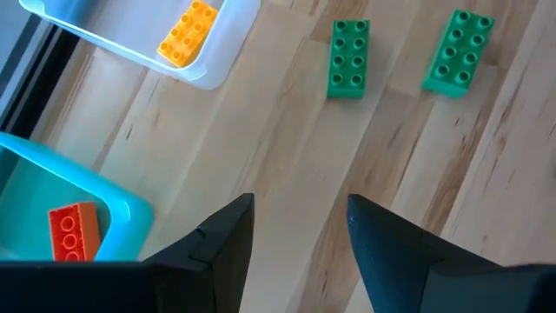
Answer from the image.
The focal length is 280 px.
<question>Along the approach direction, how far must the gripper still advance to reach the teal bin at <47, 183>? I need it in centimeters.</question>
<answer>16.4</answer>
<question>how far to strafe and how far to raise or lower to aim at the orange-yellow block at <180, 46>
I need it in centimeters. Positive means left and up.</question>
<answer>[10.3, 6.5]</answer>
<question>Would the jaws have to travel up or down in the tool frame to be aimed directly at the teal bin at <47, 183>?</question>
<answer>down</answer>
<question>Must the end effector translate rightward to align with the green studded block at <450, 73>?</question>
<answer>yes</answer>
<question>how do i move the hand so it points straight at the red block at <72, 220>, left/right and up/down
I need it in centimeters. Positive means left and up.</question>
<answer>[20.3, -8.6]</answer>
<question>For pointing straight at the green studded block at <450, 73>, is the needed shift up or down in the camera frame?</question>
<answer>up</answer>
